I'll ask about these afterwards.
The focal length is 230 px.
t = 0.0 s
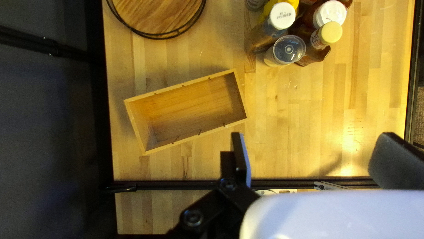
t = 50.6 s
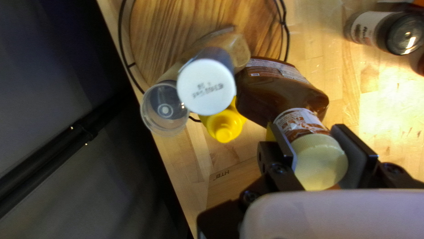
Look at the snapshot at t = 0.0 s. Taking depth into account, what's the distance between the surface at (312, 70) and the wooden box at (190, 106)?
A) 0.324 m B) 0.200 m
A) 0.324 m
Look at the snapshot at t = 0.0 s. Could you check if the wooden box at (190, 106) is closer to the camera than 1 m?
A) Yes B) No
A) Yes
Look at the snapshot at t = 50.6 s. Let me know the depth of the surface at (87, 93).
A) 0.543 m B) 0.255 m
A) 0.543 m
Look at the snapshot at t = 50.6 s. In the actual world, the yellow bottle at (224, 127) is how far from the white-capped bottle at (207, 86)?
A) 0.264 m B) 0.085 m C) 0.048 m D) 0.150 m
B) 0.085 m
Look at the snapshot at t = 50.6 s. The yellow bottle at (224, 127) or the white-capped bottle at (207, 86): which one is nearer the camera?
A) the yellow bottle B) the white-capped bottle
B) the white-capped bottle
